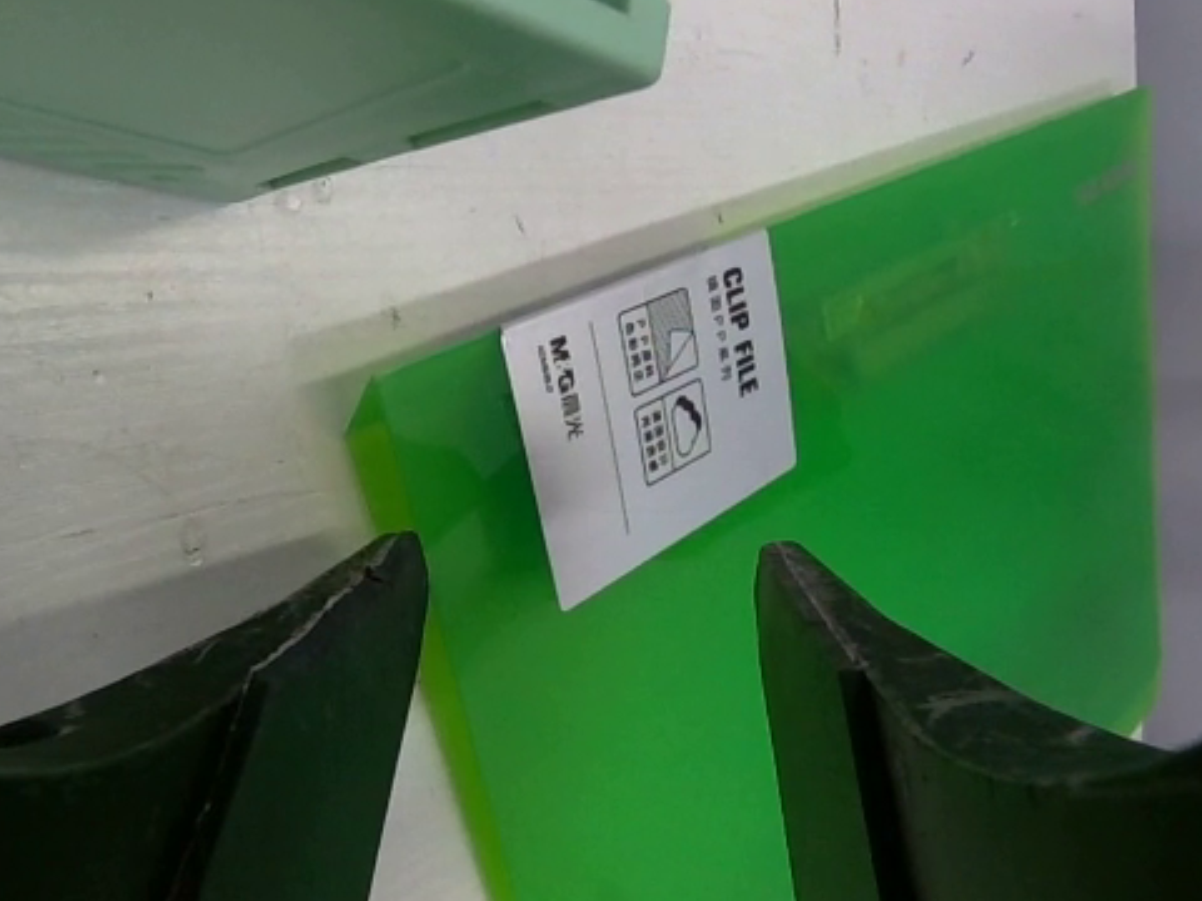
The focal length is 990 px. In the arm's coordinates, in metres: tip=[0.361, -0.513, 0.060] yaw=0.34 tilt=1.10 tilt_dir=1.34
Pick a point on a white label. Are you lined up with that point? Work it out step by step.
White label: at (649, 411)
Where the gripper would land if lowered vertically: (480, 544)
Error right in the image: about 0.034 m
Error up in the image: about 0.023 m
Image right, in the arm's axes = (cos(yaw), sin(yaw)) = (cos(0.34), sin(0.34)) = (0.943, 0.333)
Image up, in the arm's axes = (-sin(yaw), cos(yaw)) = (-0.333, 0.943)
Move = error right * image right + error up * image up = 0.034 * (0.943, 0.333) + 0.023 * (-0.333, 0.943) = (0.024, 0.033) m
Goal = tip + move = (0.361, -0.513) + (0.024, 0.033) = (0.385, -0.480) m
Distance to move = sqrt(0.024^2 + 0.033^2) = 0.041 m
Lined up (within 0.02 m)? 0.041 >= 0.02, so no
